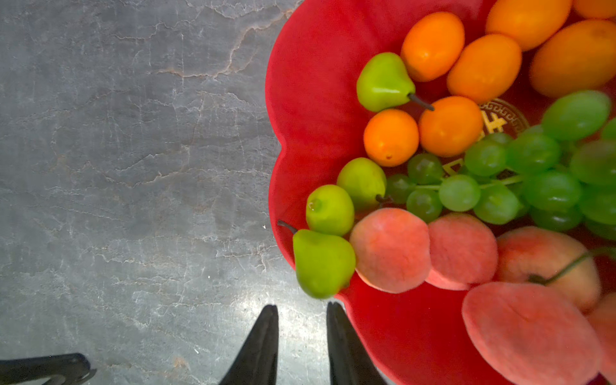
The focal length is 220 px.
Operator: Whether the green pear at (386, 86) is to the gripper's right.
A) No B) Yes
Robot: B
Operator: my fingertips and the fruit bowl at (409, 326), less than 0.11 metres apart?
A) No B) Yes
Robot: B
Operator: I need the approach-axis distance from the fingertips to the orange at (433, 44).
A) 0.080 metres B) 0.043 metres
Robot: A
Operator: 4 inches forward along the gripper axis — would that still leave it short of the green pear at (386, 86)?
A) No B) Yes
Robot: A
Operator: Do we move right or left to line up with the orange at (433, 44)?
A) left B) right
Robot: B
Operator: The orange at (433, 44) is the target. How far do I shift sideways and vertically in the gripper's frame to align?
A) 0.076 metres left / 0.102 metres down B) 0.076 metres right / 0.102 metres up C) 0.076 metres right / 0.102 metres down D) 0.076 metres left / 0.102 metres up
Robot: B
